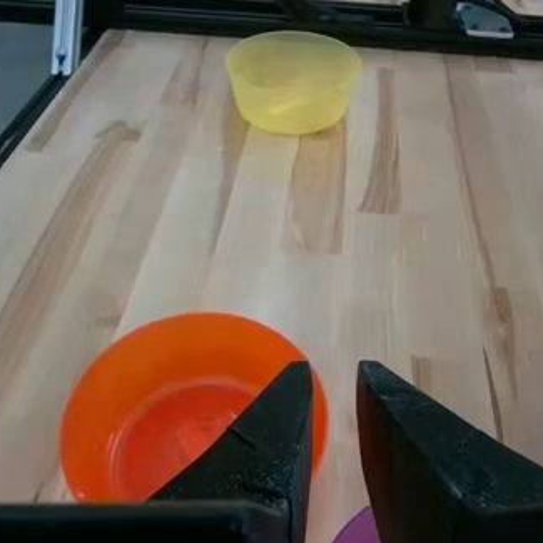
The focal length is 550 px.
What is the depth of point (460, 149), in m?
0.47
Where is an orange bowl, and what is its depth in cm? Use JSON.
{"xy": [167, 386], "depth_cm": 29.5}
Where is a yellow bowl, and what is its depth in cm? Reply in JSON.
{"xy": [293, 69], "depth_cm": 50.9}
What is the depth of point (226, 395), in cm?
29.7
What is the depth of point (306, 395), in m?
0.09
